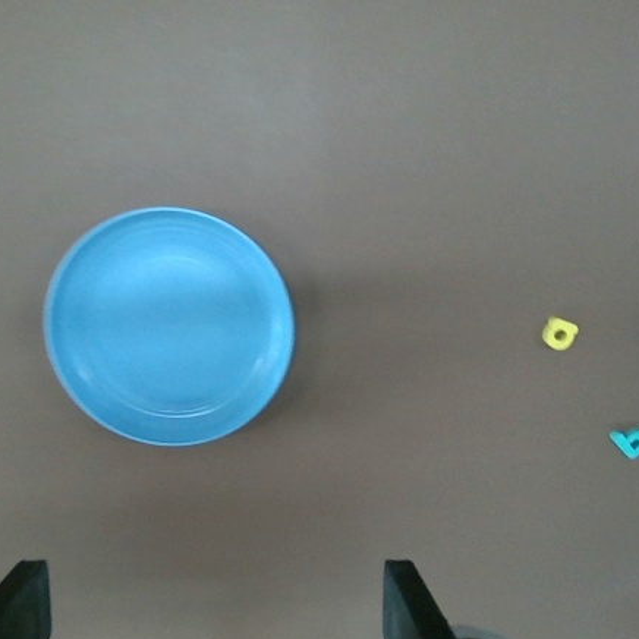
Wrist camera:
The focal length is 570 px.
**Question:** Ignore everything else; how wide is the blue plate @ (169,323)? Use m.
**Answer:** About 0.197 m across.

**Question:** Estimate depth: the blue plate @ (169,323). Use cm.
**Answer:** Estimated at 47.5 cm.

